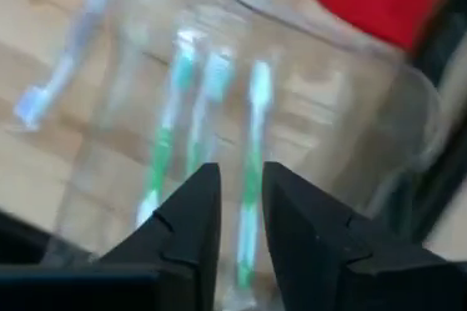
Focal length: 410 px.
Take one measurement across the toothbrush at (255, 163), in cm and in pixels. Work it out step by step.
Actual size ~ 18.5 cm
Edge pixels: (246, 288), (263, 61)
Size in the image = sqrt((263 - 246)**2 + (288 - 61)**2) = 228 px
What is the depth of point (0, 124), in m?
0.33
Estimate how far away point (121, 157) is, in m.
0.33
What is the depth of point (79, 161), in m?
0.33
